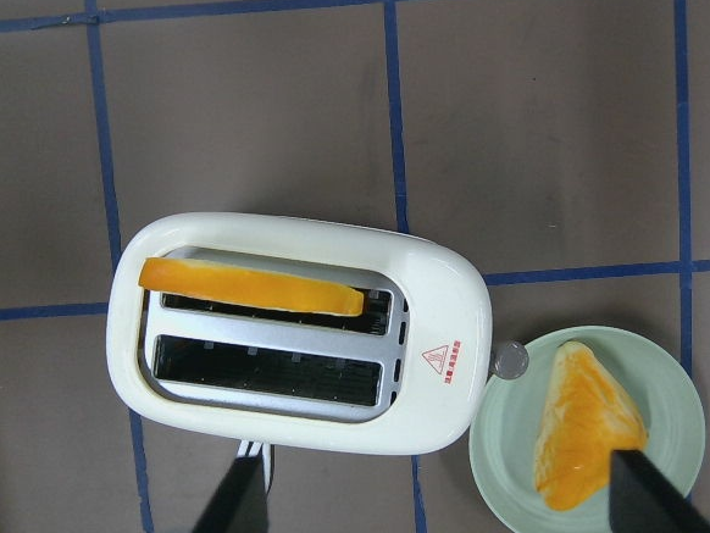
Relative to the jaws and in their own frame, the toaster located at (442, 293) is 1.6 centimeters to the right, 2.1 centimeters up and 16.4 centimeters forward.
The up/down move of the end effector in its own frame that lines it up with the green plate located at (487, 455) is 14.7 centimeters down.
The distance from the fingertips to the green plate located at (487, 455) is 35.6 centimeters.
